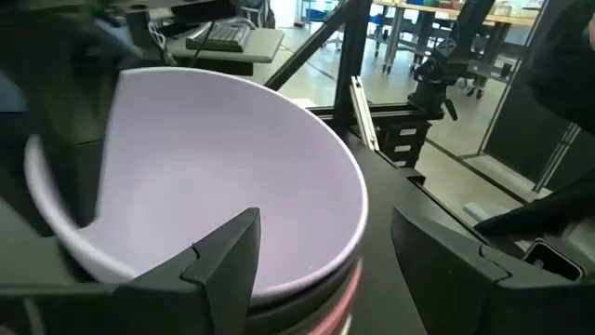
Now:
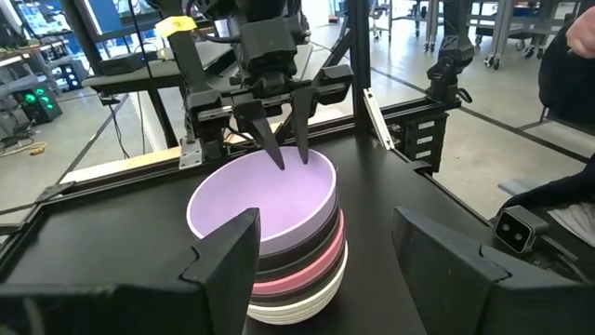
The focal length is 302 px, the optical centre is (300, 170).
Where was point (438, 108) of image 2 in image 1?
[422, 115]
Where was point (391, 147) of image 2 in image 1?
[376, 148]
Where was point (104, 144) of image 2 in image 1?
hidden
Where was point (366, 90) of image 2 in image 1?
[355, 78]
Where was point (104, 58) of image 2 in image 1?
out of view
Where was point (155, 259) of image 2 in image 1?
[24, 262]
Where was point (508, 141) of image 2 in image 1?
[449, 168]
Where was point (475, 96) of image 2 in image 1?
hidden
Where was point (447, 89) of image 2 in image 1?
[434, 97]
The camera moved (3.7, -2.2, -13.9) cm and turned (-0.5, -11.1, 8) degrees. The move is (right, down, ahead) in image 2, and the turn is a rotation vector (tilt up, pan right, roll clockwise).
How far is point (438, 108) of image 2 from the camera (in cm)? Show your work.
In image 1: (422, 115)
Lens distortion: small
Corrected for the turn = (422, 115) rotated by (0.5, 11.1, -8) degrees = (486, 84)
Parallax in x = 486 - 438 = 48 px
Pixels from centre = 486 - 300 = 186 px
Depth = (focal length * move right - pixels from centre * move ahead) / parallax = (302 * 3.7 - 186 * (-13.9)) / 48 = (1117.4 - (-2585.4)) / 48 = 3702.8 / 48 = 77.1 cm
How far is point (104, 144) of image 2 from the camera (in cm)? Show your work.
In image 1: hidden, so can't triangulate
Depth by eye: about 327.4 cm
